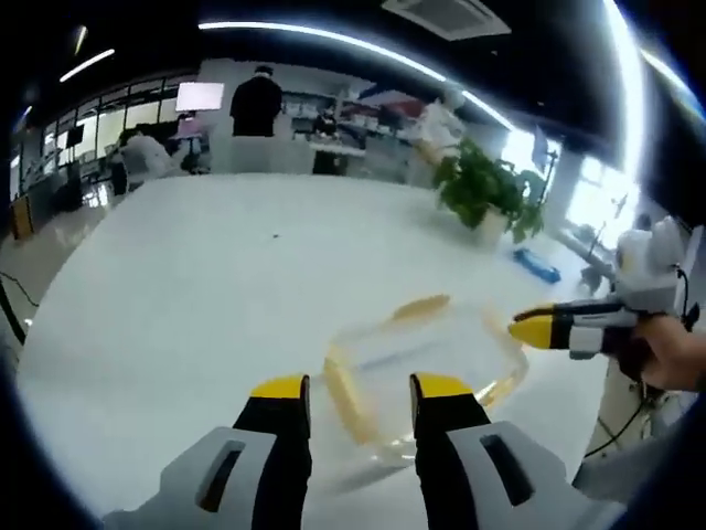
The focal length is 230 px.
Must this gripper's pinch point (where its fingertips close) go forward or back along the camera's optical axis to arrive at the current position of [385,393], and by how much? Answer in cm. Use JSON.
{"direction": "forward", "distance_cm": 8.0}

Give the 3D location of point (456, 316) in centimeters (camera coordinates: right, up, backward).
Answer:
(14.7, -7.7, -33.1)

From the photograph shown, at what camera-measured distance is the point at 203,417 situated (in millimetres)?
134

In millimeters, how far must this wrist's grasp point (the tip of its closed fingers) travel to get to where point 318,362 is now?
115

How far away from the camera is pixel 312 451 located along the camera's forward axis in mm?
142

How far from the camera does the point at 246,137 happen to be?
0.764 m

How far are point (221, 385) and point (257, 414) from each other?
142mm

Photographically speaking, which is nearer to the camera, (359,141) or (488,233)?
(488,233)

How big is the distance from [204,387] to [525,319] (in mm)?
311

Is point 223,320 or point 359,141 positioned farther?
point 359,141

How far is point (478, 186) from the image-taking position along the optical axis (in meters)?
0.550

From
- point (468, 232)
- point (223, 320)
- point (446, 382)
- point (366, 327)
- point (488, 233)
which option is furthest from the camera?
point (468, 232)

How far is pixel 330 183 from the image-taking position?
0.904 m

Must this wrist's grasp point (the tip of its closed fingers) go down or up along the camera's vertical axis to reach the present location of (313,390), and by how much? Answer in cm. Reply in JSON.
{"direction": "down", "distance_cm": 6.5}

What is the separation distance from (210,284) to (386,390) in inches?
10.33

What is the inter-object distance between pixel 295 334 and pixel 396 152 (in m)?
2.264

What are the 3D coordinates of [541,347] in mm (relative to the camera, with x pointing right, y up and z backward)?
(170, -76, -161)

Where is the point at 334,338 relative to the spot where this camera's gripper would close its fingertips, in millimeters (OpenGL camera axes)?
(-25, -31, -129)

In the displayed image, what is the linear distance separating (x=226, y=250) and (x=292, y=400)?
346mm

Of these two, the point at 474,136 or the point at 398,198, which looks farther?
the point at 474,136

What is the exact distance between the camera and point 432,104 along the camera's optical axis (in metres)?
1.307

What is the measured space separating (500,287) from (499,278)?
0.146 ft

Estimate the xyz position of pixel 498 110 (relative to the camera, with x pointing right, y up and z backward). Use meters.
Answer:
(2.910, 3.253, -3.474)

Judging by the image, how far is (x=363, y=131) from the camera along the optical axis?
4.423 meters

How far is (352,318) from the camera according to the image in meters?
0.287

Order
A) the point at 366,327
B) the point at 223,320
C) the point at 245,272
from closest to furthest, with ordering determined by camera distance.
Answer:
the point at 223,320, the point at 366,327, the point at 245,272

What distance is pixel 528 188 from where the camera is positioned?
553 millimetres
